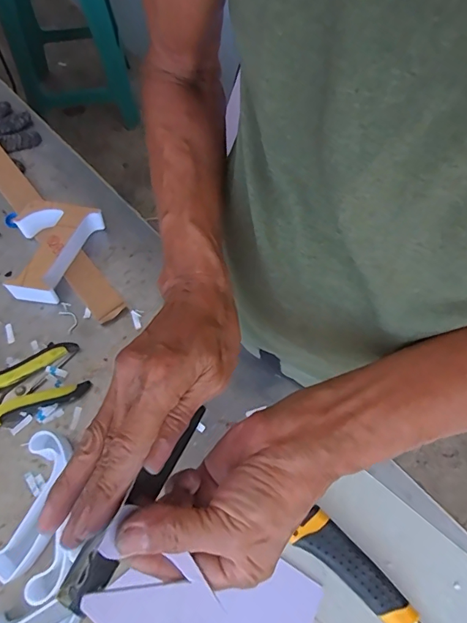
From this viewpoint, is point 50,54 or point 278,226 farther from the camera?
point 50,54

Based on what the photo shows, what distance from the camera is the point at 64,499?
26.0 cm

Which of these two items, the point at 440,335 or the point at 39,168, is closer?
the point at 440,335

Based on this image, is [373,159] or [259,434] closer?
[373,159]

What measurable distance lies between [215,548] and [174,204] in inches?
9.18

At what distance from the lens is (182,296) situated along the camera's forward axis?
11.94 inches

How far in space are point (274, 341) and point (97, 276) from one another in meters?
0.274

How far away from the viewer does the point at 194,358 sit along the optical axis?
262mm

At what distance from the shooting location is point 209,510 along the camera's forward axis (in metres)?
0.251

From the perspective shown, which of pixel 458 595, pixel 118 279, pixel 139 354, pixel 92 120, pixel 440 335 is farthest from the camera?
pixel 92 120

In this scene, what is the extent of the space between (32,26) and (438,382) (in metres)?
1.694

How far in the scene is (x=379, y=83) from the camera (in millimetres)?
199

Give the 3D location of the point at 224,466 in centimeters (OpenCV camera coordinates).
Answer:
(-0.6, 9.8, 29.1)

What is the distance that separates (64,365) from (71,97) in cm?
129.6

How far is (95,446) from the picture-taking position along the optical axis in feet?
0.886

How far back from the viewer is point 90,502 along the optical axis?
24.7cm

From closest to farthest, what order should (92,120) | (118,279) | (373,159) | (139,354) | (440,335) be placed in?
(373,159) → (139,354) → (440,335) → (118,279) → (92,120)

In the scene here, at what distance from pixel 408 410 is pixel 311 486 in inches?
3.02

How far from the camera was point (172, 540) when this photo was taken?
0.813 feet

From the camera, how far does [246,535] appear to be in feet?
0.795

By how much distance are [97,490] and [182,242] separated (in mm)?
173

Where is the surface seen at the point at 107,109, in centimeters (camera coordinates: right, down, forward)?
(-47.3, -75.8, 154.1)

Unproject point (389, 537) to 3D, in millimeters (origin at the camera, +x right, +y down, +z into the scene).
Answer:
(157, 226, 470)
